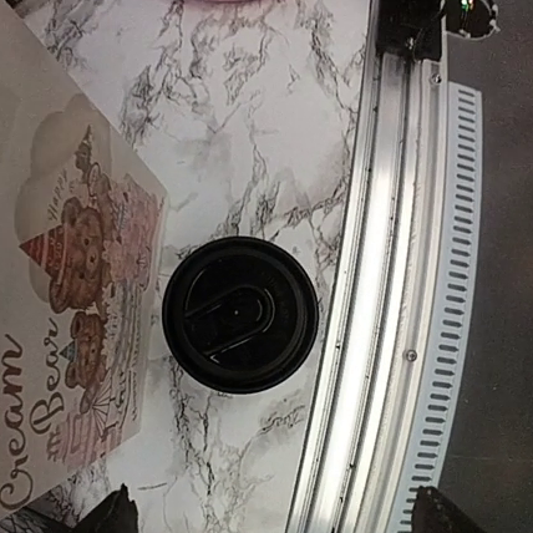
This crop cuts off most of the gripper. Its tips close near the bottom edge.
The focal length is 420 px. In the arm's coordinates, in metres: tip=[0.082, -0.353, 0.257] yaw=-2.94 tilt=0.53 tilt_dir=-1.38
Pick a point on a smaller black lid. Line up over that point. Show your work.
Smaller black lid: pixel (240, 299)
Spot straight below the gripper: (273, 392)
Error right in the picture: about -0.016 m
Error up in the picture: about 0.066 m
Picture right, in the arm's axes = (cos(yaw), sin(yaw)) = (cos(-2.94), sin(-2.94)) = (-0.980, -0.200)
Picture up, in the arm's axes = (-sin(yaw), cos(yaw)) = (0.200, -0.980)
Move = error right * picture right + error up * picture up = -0.016 * (-0.980, -0.200) + 0.066 * (0.200, -0.980) = (0.029, -0.061) m
Target = tip + move = (0.082, -0.353) + (0.029, -0.061) = (0.111, -0.414) m
Distance to move = sqrt(0.029^2 + (-0.061)^2) = 0.068 m
Lined up to begin with (within 0.02 m)? 0.068 >= 0.02, so no
